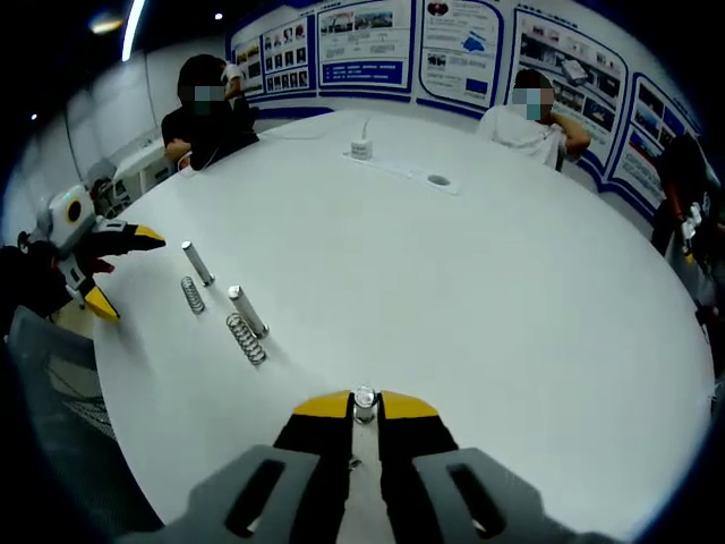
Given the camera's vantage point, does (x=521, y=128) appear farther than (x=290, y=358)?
Yes

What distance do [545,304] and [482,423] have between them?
0.521 ft

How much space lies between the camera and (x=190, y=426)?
0.418ft

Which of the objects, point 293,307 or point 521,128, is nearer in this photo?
point 293,307

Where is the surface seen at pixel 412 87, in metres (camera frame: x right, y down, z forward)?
(0.410, -1.697, 1.581)

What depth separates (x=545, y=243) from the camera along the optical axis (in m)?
0.291

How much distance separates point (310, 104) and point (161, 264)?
295.1 cm

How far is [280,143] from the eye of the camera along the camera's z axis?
55.8 centimetres

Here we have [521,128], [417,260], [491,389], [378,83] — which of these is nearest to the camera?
[491,389]

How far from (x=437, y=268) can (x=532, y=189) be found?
403 mm

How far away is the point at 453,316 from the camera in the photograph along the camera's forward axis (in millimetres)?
206

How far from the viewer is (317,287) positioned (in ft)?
0.744

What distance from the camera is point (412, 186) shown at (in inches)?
14.58

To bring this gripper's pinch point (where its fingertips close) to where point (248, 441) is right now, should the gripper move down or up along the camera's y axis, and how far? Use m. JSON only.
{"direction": "down", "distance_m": 0.056}

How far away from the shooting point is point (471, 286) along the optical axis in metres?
0.231

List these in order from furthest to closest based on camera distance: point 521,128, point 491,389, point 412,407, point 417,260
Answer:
point 521,128, point 417,260, point 491,389, point 412,407

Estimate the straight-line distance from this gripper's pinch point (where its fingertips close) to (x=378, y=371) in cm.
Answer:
4.9

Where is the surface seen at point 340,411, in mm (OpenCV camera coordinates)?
(-10, 51, 83)

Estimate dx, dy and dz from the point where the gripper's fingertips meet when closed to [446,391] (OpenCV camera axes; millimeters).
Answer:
(57, 23, 36)

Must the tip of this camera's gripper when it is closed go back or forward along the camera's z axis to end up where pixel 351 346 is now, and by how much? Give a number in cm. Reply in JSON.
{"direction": "forward", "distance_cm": 6.2}

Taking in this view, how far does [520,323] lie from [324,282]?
0.201 m

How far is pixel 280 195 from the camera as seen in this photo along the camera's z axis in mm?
349

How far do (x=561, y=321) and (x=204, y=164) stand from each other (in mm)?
803

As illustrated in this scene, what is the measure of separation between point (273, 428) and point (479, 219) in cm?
35.2

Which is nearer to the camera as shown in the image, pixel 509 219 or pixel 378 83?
pixel 509 219

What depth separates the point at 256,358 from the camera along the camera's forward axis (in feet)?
0.573

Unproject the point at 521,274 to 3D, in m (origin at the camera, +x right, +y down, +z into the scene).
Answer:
(0.186, -0.006, 0.244)
